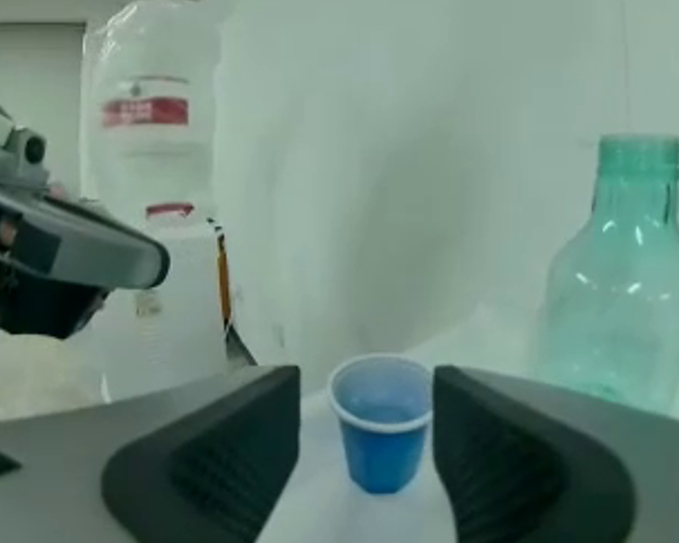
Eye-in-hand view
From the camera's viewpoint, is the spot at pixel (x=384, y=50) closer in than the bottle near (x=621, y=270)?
no
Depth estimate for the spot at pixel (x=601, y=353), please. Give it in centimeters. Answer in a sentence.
The spot at pixel (x=601, y=353) is at a depth of 22.9 centimeters.
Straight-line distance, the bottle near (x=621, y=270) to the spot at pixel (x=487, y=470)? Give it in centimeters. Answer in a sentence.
As the crow flies, the bottle near (x=621, y=270) to the spot at pixel (x=487, y=470) is 20.2 centimeters.
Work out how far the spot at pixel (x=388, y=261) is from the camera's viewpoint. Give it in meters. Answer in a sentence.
The spot at pixel (x=388, y=261) is at a depth of 0.637 meters.
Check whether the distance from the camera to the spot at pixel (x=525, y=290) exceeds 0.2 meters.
yes
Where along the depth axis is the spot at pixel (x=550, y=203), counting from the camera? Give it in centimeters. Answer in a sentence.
Looking through the camera, the spot at pixel (x=550, y=203) is about 35.7 centimeters away.
